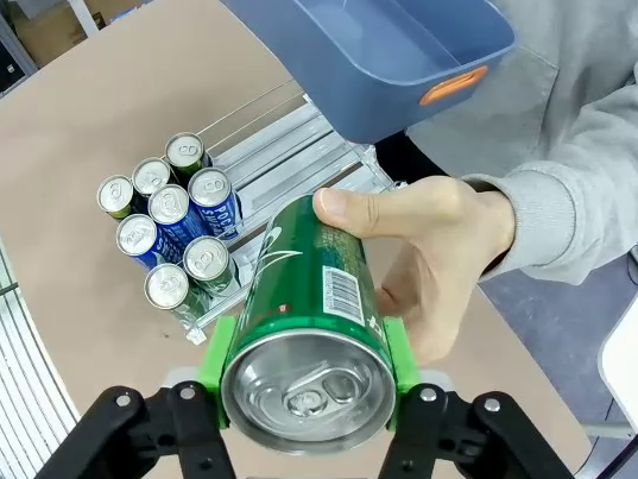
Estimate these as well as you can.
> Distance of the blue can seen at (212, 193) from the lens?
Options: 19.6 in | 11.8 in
19.6 in
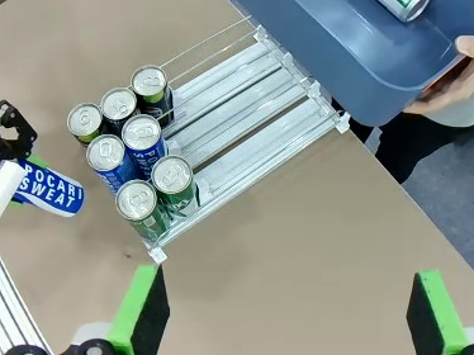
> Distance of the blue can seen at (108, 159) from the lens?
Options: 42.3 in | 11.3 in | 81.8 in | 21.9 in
21.9 in
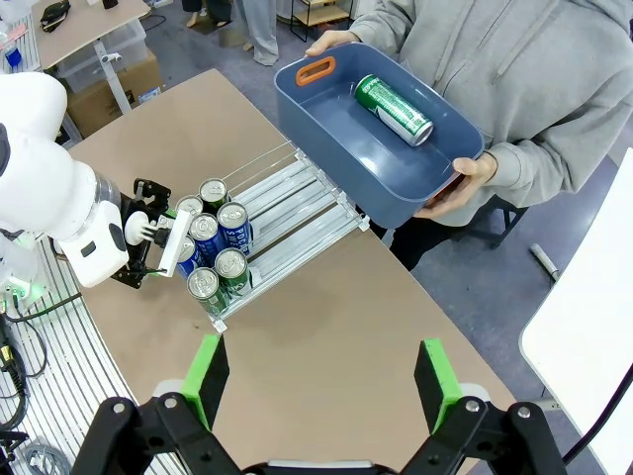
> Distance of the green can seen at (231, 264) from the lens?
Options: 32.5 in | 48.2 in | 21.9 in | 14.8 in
21.9 in
